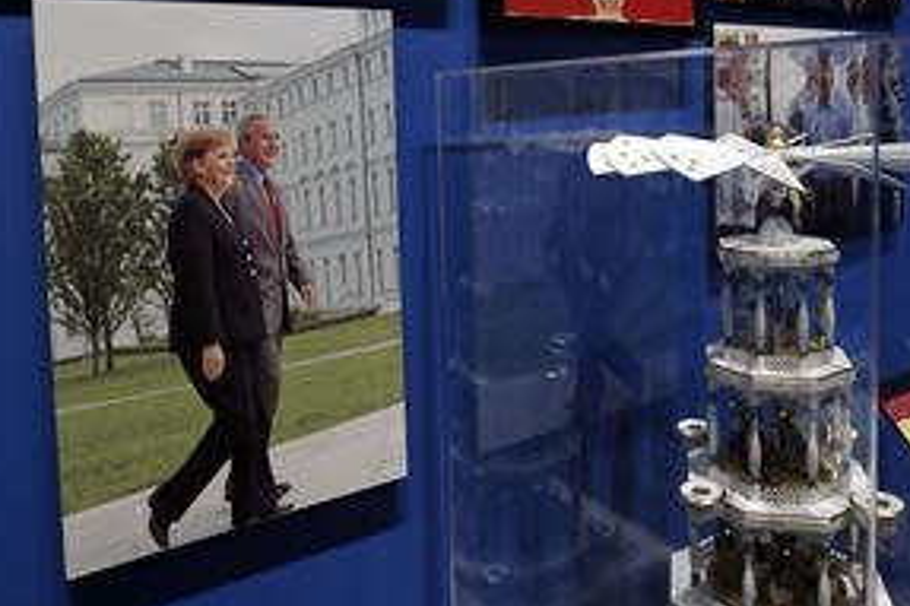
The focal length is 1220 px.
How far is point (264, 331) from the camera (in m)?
1.48
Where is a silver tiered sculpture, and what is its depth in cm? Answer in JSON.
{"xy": [778, 569], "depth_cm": 144.3}
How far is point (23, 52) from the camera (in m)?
1.31
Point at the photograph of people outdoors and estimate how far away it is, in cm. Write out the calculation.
Location: (214, 268)
Edge pixels: (214, 534), (220, 7)
Apparent size = √((220 - 214)² + (534 - 7)²) = 527 px
True size ≈ 61.6 cm
Distance = focal length · true size / apparent size = 1220 · 61.6 / 527 = 142.6 cm
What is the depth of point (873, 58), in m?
1.22
